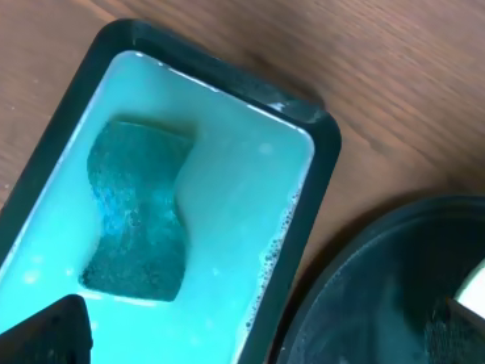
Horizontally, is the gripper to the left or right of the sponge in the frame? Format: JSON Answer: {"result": "right"}
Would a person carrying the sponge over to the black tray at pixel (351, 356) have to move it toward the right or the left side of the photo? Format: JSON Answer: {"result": "right"}
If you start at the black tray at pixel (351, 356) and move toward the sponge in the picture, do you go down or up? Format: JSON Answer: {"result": "up"}
